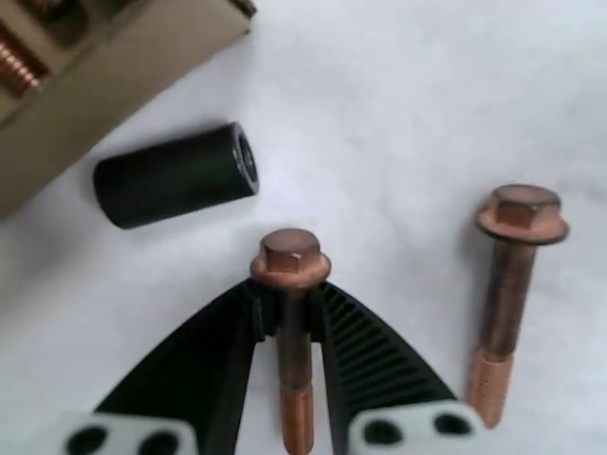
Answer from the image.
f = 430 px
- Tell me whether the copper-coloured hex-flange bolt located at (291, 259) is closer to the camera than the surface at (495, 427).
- yes
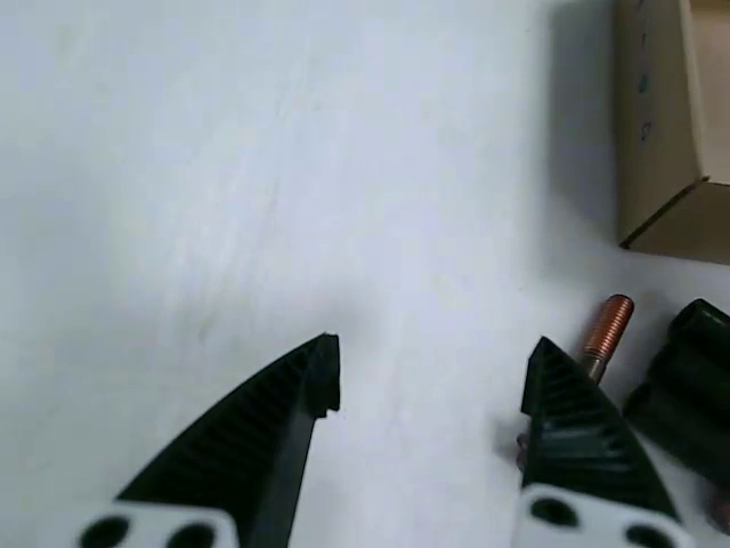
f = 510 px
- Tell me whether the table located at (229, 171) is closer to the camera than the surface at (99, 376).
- no
